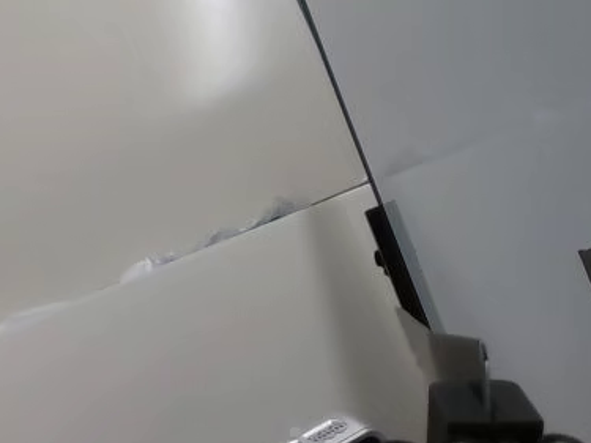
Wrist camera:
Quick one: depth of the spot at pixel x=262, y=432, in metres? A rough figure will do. About 1.03 metres
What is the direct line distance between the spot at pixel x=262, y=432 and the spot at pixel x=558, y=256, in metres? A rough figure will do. About 0.63 metres
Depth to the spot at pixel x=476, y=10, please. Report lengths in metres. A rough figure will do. About 0.44 metres
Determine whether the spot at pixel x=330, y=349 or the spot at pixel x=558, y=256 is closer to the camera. The spot at pixel x=558, y=256
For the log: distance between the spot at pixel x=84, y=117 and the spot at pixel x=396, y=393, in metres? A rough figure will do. About 0.57 metres
